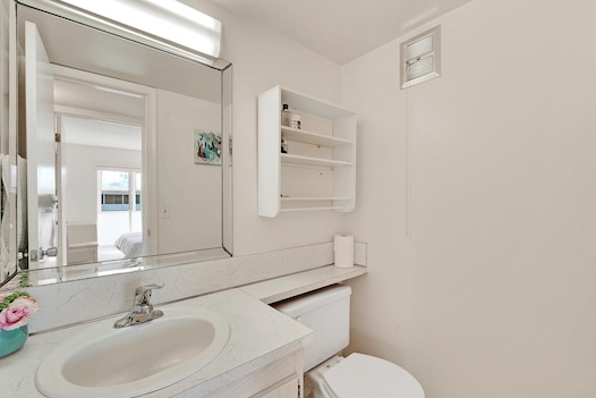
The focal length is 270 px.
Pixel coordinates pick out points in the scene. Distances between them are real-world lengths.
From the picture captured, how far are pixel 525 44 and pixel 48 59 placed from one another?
1928 millimetres

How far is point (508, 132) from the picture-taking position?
119 cm

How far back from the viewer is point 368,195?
1.77 meters

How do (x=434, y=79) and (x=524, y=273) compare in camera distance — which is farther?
(x=434, y=79)

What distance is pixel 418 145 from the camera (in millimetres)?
1492

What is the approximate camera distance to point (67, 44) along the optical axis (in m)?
1.00

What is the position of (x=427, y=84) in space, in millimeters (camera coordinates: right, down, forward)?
(722, -639, 1437)

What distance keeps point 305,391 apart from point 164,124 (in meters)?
1.69

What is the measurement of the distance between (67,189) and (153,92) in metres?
0.53

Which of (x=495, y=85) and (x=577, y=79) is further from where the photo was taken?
(x=495, y=85)

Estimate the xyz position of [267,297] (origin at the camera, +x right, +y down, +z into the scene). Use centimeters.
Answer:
(-14, 46, 130)

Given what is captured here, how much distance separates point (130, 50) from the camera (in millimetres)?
1127

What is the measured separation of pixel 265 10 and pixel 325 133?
80 centimetres

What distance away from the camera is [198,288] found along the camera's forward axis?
1.30m

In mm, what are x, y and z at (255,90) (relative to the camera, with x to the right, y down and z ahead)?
(-236, -617, 1478)

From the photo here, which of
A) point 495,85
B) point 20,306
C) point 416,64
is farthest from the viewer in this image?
point 416,64

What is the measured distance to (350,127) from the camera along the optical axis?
68.2 inches

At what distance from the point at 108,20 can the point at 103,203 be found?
28.9 inches

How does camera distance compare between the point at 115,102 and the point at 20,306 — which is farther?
the point at 115,102

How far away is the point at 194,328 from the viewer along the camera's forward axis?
1.08m

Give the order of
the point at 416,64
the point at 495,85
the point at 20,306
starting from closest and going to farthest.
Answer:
1. the point at 20,306
2. the point at 495,85
3. the point at 416,64

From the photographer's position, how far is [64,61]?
1004mm

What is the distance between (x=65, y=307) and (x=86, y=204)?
37 cm
